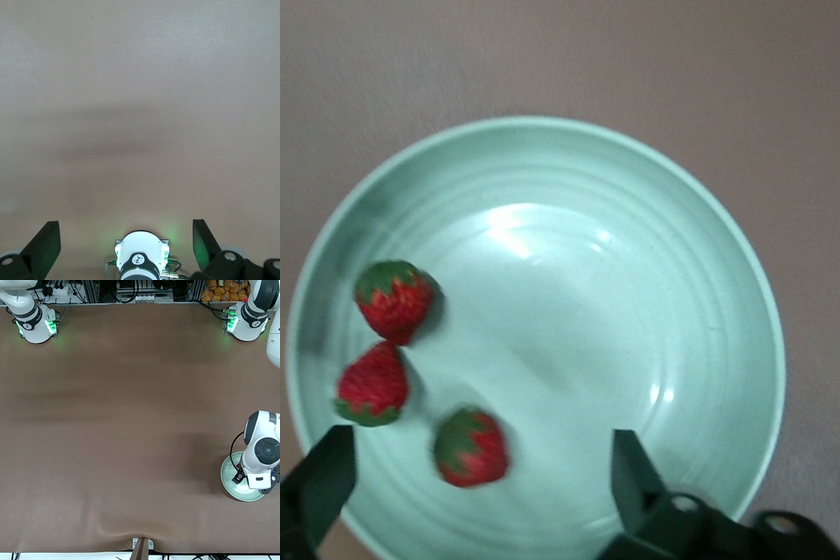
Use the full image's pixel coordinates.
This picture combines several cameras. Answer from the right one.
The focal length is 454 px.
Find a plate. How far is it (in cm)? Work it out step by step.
Position in the image: (602, 303)
Edges: (287, 338), (783, 338)
Size in pixels = 783 - 287 = 496 px
True size ~ 19.9 cm
Depth = focal length * true size / size in pixels = 454 * 19.9 / 496 = 18.2 cm
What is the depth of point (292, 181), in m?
0.223
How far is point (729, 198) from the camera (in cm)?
19.2
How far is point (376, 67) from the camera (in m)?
0.215
